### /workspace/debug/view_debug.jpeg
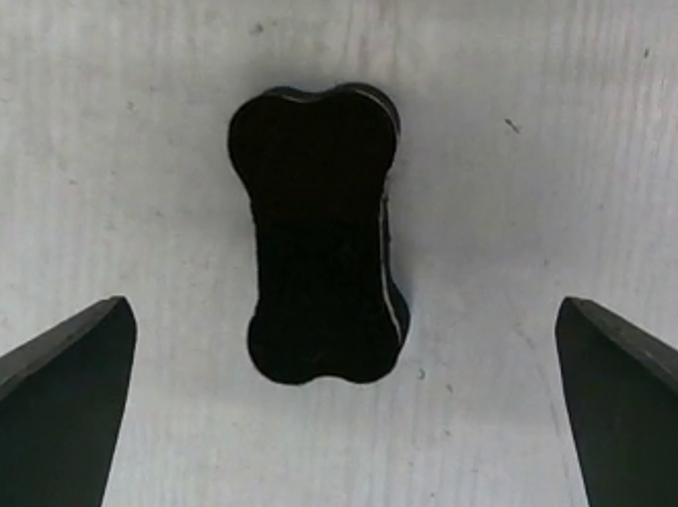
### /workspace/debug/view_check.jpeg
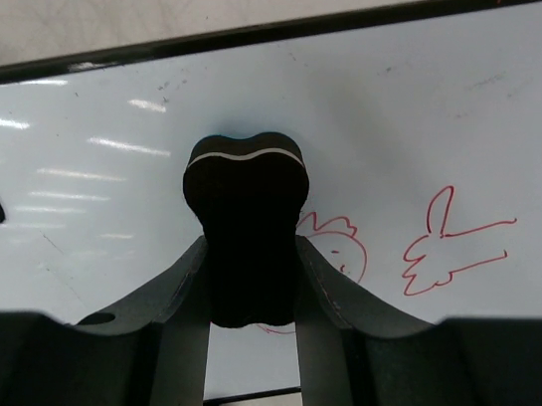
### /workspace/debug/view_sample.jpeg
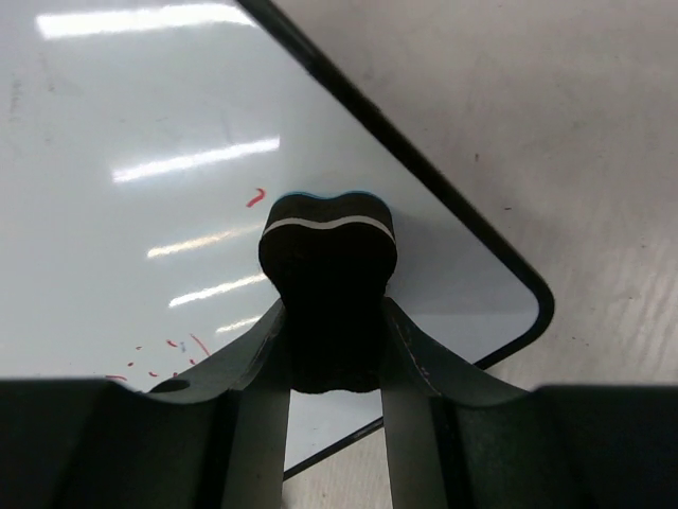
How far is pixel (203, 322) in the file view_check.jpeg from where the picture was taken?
114 millimeters
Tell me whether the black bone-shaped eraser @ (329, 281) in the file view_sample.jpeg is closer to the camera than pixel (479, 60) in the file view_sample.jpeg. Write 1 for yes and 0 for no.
1
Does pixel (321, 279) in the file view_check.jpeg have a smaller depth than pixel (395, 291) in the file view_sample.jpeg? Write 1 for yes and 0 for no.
1
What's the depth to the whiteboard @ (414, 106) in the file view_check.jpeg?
155 millimeters
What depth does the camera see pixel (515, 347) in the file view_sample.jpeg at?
168 millimeters
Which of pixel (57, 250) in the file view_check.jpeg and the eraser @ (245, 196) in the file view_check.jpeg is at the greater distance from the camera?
Pixel (57, 250) in the file view_check.jpeg
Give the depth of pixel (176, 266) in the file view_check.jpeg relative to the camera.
109 millimeters
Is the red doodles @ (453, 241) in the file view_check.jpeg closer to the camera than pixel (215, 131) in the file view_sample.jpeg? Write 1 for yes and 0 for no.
0
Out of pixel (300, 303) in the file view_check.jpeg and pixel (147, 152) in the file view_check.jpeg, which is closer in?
Pixel (300, 303) in the file view_check.jpeg
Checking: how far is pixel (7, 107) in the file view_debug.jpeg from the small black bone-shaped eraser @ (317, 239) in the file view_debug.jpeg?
93 millimeters
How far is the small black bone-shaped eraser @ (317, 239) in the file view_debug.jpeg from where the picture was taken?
188 millimeters
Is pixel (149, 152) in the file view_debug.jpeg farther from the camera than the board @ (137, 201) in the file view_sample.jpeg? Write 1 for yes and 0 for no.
1
